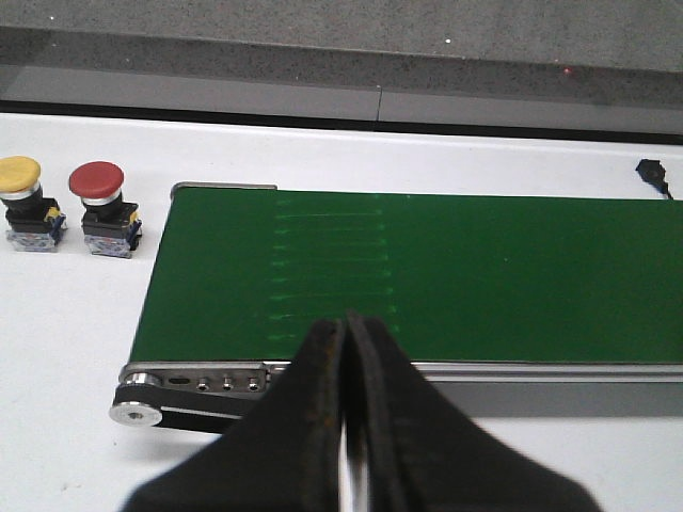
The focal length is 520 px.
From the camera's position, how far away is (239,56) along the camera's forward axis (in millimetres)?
518

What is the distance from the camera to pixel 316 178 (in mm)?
524

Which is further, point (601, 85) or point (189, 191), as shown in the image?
point (601, 85)

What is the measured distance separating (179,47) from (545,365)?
42.9cm

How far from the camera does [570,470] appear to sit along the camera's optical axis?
341mm

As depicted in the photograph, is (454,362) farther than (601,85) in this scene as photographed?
No

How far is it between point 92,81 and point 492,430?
19.56 inches

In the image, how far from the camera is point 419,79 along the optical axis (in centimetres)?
53.9

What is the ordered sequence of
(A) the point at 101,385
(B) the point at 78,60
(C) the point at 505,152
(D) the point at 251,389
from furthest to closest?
(C) the point at 505,152, (B) the point at 78,60, (A) the point at 101,385, (D) the point at 251,389

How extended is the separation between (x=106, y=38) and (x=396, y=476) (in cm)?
54.3

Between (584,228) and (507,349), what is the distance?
0.448ft

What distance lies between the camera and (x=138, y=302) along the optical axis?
1.334 ft

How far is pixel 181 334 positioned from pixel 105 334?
0.11 m

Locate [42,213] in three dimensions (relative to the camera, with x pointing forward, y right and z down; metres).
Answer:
(0.413, -0.235, -0.014)

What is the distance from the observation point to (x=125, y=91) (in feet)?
1.81

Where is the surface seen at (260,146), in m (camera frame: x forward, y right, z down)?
(0.552, -0.086, -0.090)

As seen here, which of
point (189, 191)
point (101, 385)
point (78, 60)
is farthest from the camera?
point (78, 60)

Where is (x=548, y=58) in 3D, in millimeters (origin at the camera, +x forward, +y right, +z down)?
(529, 206, -175)

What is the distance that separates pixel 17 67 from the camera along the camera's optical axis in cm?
53.0

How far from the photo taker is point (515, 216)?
0.41 metres

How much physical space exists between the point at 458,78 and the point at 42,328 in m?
0.43

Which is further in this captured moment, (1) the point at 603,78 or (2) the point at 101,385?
(1) the point at 603,78

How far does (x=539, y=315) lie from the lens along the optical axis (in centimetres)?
34.0
